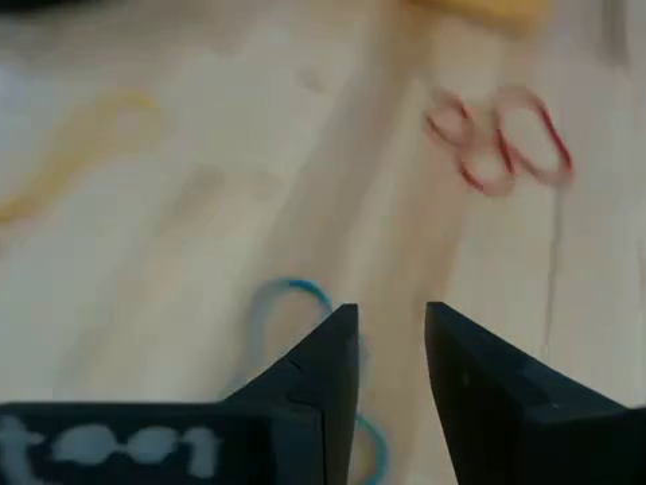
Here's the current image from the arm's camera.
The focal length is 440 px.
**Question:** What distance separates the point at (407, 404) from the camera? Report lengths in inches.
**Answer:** 6.1 in

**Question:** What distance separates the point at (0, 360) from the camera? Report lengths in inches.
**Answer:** 6.2 in

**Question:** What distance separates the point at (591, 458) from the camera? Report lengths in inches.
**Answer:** 1.7 in

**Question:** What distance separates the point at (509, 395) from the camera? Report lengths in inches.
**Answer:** 2.4 in

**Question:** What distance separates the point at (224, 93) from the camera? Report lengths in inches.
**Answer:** 9.1 in

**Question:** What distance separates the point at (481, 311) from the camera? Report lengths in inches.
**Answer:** 6.9 in

